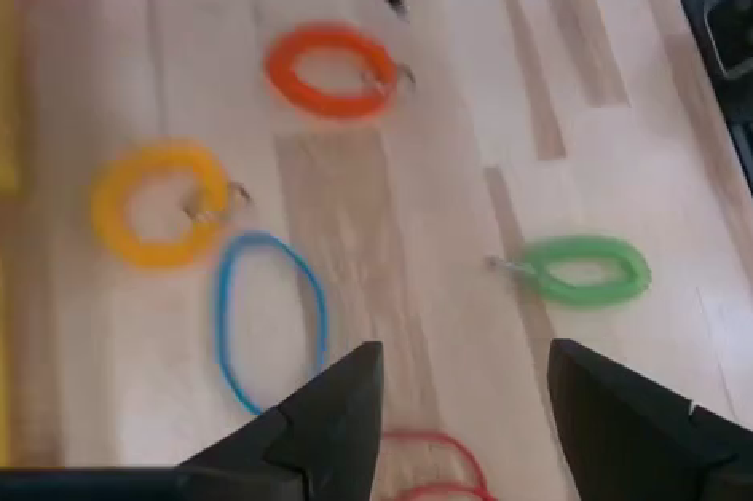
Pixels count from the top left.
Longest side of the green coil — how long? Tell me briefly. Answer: Probably 6.3 cm.
